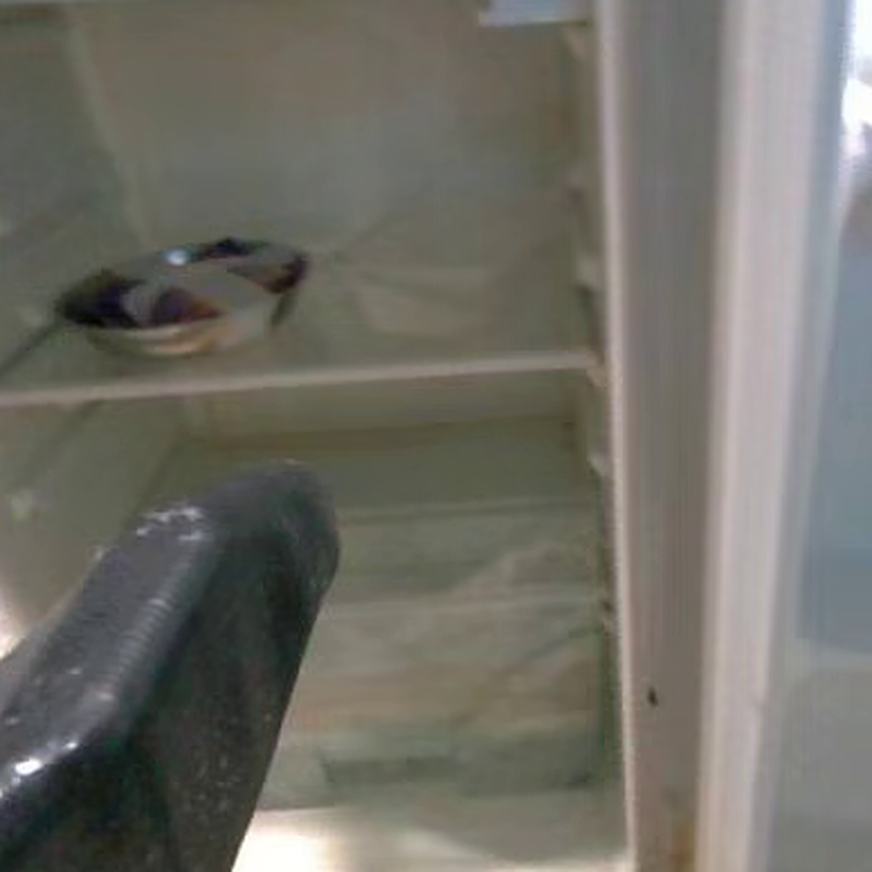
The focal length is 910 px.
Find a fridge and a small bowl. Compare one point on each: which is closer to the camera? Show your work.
Fridge: at (697, 223), depth ≈ 35.7 cm
Small bowl: at (174, 302), depth ≈ 57.5 cm
Compare the depths: 35.7 < 57.5
Closer: fridge
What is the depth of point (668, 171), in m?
0.363
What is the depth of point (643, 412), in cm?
43.8
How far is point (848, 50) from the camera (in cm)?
24.6
